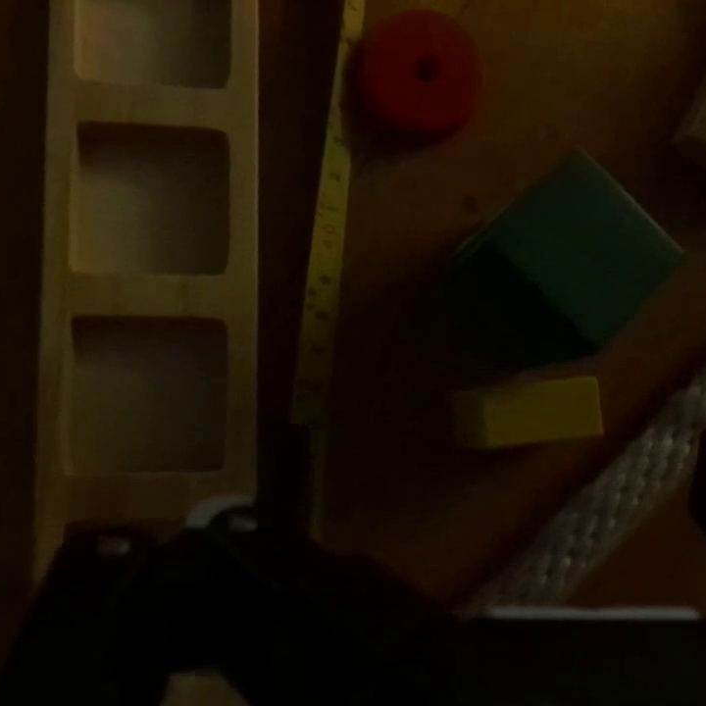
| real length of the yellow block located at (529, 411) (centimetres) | 3.9 |
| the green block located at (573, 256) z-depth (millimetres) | 151 |
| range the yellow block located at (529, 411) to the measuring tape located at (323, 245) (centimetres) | 7.3 |
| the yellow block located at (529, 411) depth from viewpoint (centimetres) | 18.3 |
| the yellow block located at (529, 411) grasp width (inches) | 0.6 |
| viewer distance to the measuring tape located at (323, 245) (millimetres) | 202 |
